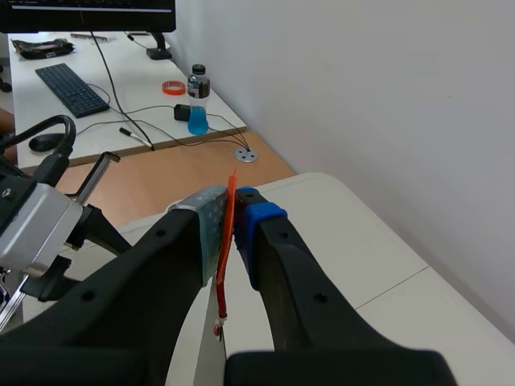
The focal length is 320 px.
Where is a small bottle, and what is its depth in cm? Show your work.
Pixel: (199, 84)
Edge pixels: (198, 64), (198, 134)
Size in the image = 134 - 64 = 70 px
Physical size: about 22.4 cm
Depth = focal length * physical size / size in the image = 320 * 22.4 / 70 = 102.4 cm
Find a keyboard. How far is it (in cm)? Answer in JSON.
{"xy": [65, 84], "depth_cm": 114.1}
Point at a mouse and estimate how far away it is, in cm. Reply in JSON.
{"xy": [45, 142], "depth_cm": 87.7}
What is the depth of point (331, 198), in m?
0.59
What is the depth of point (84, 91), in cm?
111.9
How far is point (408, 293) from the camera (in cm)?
46.3
